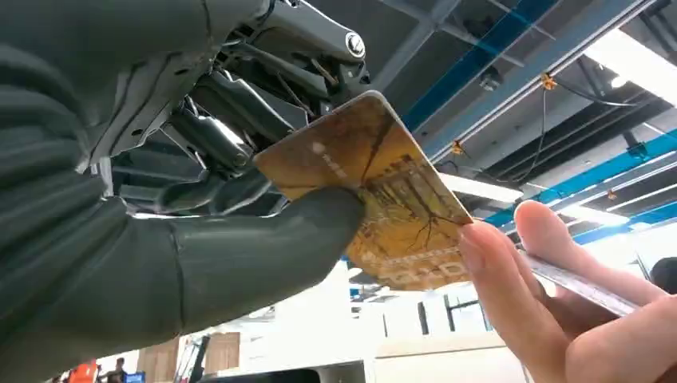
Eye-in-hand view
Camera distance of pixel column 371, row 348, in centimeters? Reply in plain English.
From where the picture was taken, pixel column 371, row 348 is about 28.2 cm away.
